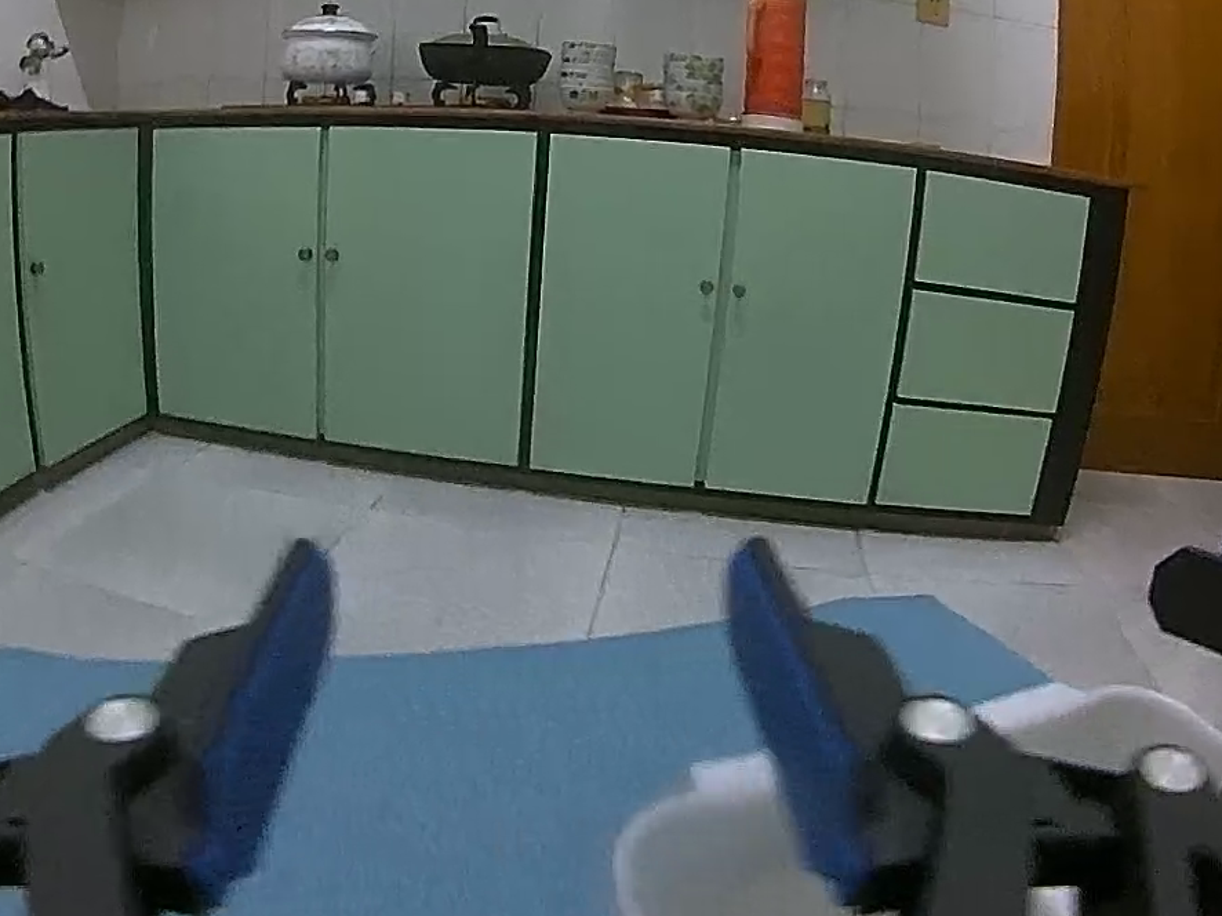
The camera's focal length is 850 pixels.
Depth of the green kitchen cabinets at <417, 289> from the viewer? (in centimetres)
175.3 cm.

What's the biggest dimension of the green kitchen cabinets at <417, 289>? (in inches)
27.1 in.

